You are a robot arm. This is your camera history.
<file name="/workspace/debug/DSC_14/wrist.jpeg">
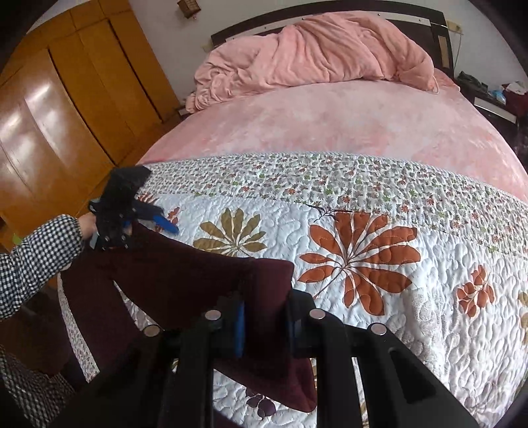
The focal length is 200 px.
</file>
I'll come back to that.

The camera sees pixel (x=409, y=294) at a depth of 17.6 cm.
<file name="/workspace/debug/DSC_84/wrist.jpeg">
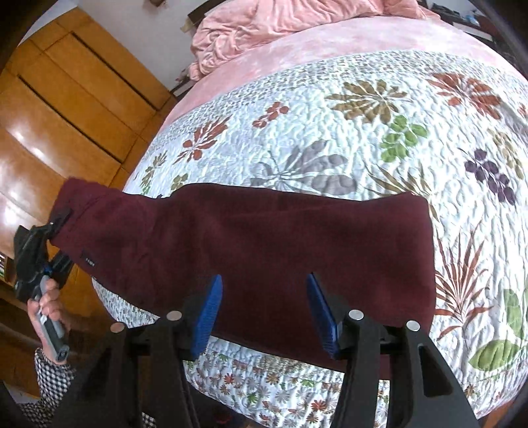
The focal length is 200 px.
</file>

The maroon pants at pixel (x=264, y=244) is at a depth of 19.7 cm.
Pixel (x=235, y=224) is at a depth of 22.6 cm.
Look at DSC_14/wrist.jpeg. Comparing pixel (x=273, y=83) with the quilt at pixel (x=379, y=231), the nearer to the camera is the quilt at pixel (x=379, y=231).
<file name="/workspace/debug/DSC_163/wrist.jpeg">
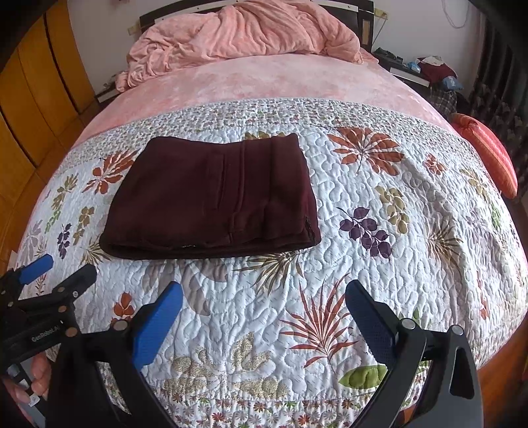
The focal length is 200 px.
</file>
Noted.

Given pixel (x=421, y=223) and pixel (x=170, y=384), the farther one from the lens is pixel (x=421, y=223).
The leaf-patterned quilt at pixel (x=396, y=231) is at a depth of 25.7 cm.
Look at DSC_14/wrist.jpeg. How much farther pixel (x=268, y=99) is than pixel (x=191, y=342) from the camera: 74.7 cm.
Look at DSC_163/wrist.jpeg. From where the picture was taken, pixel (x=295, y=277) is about 23.7 cm away.
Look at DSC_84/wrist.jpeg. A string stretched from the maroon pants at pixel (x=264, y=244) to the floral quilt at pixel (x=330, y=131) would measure 18.9 cm.
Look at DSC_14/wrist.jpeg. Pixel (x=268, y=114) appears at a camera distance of 66.6 cm.
